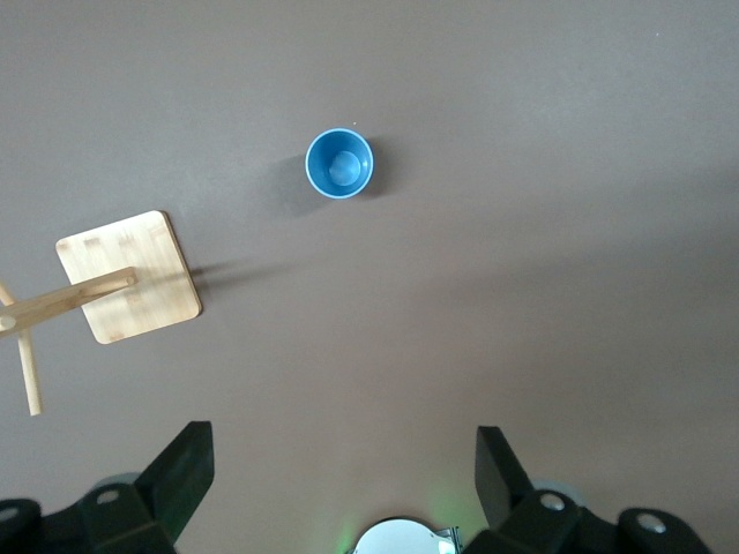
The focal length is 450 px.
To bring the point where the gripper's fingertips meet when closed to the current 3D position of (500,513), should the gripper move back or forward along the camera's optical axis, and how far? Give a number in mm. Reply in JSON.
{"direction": "back", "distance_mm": 42}

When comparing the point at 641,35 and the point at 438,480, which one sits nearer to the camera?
the point at 641,35

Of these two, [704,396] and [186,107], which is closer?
[186,107]

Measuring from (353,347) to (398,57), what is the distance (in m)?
0.412

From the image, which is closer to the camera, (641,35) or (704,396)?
(641,35)

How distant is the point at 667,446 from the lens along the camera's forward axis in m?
0.718

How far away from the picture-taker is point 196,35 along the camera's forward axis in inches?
23.01

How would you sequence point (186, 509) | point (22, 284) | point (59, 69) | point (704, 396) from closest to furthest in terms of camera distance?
point (186, 509) → point (59, 69) → point (22, 284) → point (704, 396)

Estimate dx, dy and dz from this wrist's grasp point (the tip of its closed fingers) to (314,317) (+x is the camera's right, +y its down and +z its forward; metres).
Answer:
(-0.076, -0.009, 0.499)

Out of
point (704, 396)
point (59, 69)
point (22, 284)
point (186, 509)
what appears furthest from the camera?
point (704, 396)

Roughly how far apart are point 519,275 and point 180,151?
0.510 metres

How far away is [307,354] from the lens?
0.674 meters

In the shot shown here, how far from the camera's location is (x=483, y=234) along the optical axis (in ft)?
2.113

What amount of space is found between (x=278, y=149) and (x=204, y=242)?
17.0cm

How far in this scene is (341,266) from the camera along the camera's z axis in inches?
25.55

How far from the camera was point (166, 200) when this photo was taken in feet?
2.050

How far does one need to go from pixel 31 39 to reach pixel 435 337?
67.8 centimetres

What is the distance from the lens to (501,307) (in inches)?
26.23

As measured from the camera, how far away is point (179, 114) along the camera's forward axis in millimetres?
603

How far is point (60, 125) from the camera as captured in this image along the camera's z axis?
60.2 cm

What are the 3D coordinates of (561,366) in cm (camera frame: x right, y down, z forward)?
(29.1, 13.0, 68.7)

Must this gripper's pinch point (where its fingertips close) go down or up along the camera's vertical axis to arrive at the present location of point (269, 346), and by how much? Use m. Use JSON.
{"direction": "down", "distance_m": 0.035}

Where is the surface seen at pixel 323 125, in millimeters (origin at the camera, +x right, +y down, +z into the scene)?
(-67, -214, 611)

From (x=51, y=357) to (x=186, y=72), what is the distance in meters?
0.463

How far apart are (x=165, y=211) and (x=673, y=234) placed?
735mm

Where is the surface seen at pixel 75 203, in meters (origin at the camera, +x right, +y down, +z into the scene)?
(-0.418, -0.110, 0.623)

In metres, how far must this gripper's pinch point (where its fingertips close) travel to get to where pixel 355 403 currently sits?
0.542
